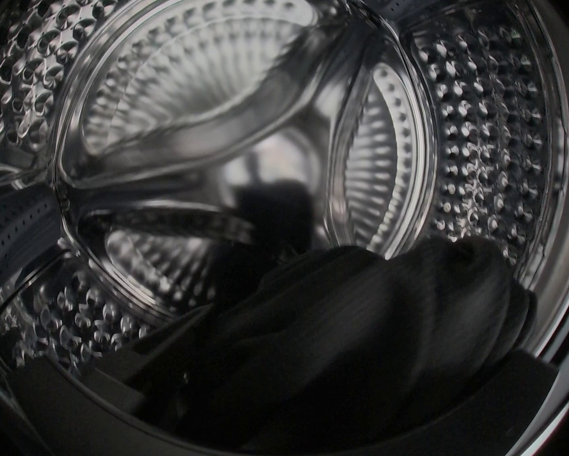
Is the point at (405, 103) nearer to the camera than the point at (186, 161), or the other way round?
the point at (186, 161)
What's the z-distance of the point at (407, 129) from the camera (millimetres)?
207 mm
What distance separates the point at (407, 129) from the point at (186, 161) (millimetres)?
297 mm
